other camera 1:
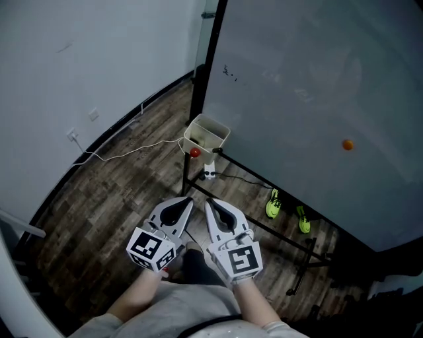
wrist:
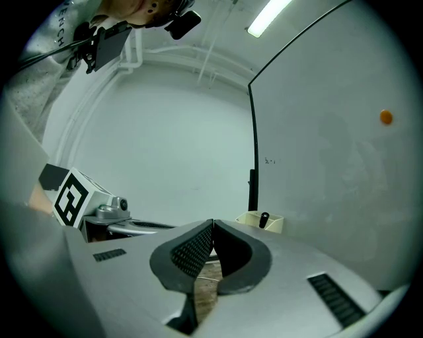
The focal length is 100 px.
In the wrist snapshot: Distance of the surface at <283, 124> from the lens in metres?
0.287
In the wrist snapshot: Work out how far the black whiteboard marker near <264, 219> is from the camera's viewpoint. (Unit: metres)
0.190
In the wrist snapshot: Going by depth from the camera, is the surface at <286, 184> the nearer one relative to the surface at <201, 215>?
Yep.
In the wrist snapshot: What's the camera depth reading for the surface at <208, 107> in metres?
1.532
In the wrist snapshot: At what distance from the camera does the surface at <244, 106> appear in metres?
1.815
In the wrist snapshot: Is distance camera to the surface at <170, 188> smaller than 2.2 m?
Yep.
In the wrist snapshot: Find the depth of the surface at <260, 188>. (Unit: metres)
0.351
